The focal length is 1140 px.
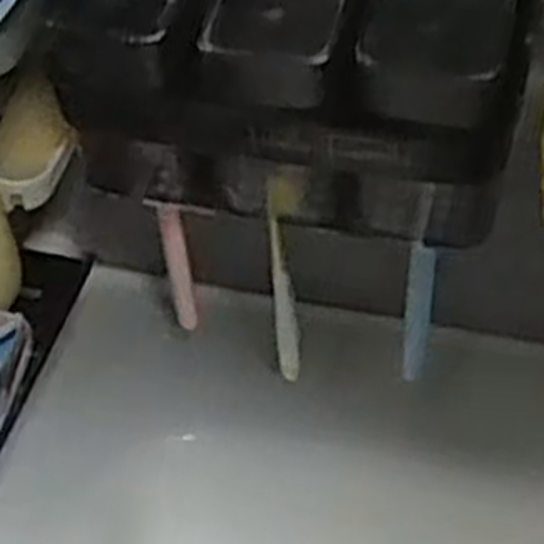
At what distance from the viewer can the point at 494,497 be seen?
0.739 meters

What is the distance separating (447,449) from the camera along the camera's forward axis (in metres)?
0.746

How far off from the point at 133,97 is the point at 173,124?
0.023m

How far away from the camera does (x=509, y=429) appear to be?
743 millimetres

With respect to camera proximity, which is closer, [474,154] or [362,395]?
[474,154]

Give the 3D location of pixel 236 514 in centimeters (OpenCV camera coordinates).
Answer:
(-2.3, 15.8, 75.1)

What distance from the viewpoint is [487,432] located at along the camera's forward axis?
744 mm

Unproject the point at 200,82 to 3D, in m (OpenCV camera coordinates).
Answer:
(-0.032, -0.084, 0.500)

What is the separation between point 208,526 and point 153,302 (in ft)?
0.534

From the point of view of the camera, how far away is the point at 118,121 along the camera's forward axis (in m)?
0.532

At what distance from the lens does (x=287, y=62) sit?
483 mm

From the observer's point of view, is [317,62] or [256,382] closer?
[317,62]

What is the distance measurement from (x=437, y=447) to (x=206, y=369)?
0.531 ft

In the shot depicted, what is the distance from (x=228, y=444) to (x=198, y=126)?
0.293 meters

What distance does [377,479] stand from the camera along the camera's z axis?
0.749 m

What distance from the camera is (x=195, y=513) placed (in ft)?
2.463

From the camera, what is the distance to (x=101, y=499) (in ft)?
2.445

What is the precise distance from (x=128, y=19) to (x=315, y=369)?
0.332 metres

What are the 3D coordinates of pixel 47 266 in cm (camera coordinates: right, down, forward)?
(-12.6, -0.3, 63.5)

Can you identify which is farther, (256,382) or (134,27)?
(256,382)

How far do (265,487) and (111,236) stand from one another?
20.5cm
